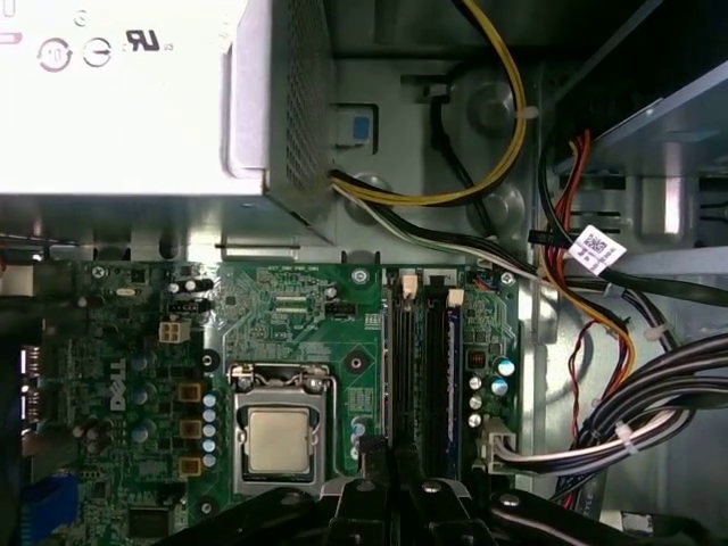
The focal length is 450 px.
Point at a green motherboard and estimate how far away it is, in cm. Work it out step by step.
Location: (211, 386)
Opposite edges: (45, 405), (517, 394)
Span in the image = sqrt((517 - 45)**2 + (405 - 394)**2) = 472 px
Physical span ~ 23.7 cm
Depth = focal length * physical span / span in the image = 450 * 23.7 / 472 = 22.6 cm
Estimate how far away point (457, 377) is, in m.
0.21
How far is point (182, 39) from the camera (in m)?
0.08
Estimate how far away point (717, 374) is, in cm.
15.3
